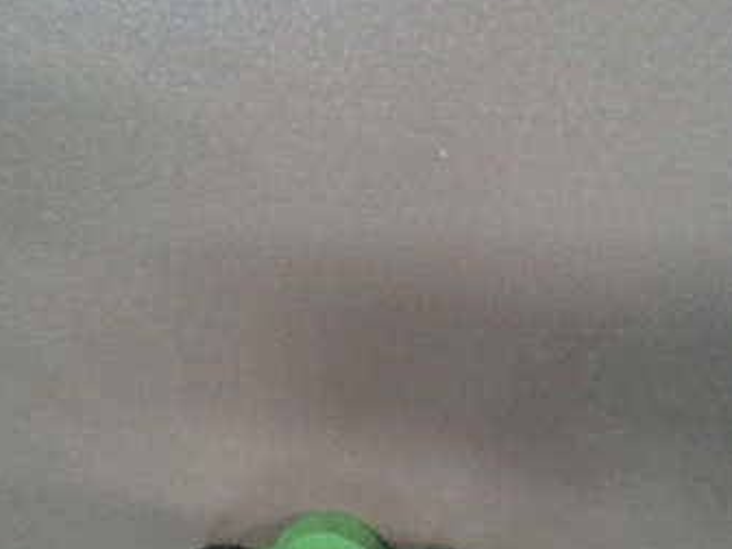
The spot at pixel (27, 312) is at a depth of 149 mm.
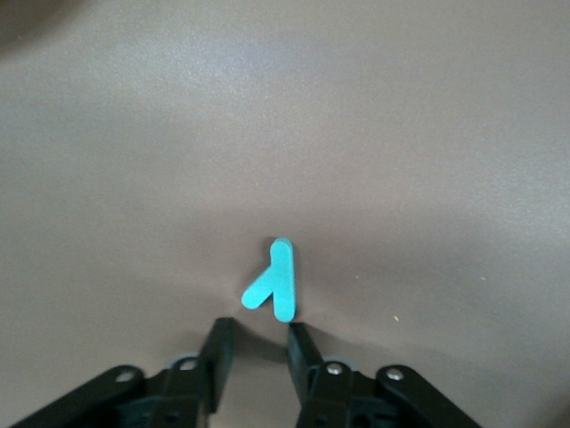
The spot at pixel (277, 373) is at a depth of 158 mm.
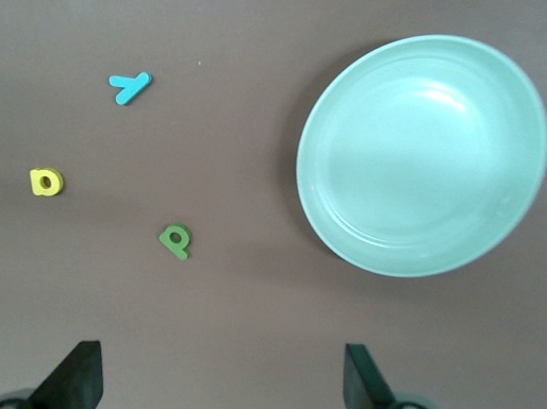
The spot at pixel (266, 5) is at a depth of 319 mm.
